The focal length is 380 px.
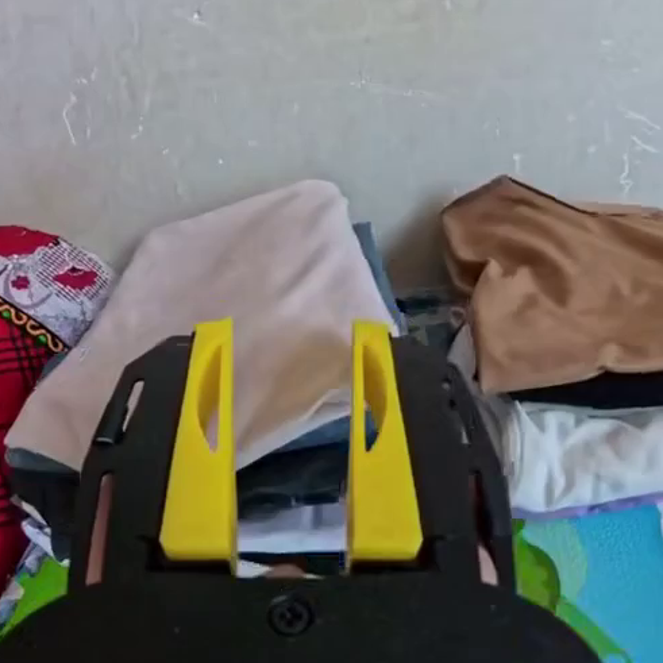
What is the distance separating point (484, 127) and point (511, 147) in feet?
0.159

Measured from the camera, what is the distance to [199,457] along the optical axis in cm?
7.5

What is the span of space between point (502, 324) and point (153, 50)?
1.804ft

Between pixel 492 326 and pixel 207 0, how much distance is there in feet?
1.693

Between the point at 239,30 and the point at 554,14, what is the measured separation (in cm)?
41.6

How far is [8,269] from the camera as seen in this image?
435 mm

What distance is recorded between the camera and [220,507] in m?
0.067

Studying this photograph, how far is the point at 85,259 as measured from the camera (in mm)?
541

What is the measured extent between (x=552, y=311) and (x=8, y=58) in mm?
844

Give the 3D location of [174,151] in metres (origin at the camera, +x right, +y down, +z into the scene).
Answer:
(-0.226, -0.263, 0.490)

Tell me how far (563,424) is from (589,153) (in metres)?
0.411

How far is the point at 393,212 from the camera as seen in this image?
20.93 inches

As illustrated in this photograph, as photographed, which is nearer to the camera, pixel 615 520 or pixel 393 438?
pixel 393 438

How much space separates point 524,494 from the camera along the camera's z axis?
0.892 feet

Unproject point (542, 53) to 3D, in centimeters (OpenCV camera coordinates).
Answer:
(28.5, -35.6, 37.7)

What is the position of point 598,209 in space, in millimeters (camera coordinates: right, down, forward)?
(386, -167, 457)

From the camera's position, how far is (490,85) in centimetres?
41.4

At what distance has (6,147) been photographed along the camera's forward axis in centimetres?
47.5

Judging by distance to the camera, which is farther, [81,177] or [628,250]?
[81,177]

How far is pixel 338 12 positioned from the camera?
1.230 feet

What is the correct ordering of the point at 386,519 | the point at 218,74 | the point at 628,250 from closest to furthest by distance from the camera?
the point at 386,519
the point at 628,250
the point at 218,74

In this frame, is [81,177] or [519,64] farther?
[81,177]

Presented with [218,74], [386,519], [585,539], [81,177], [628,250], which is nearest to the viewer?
[386,519]
